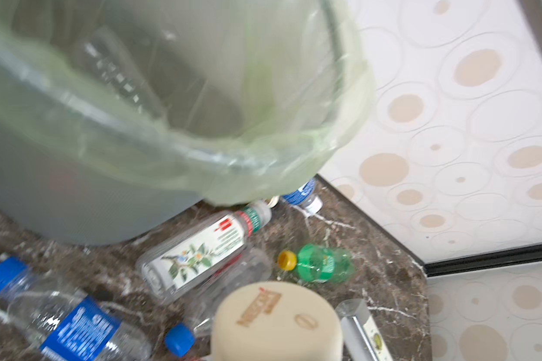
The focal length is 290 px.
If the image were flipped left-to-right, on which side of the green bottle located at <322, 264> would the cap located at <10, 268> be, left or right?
Right.
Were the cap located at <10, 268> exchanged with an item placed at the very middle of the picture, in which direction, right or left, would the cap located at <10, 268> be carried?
Right.
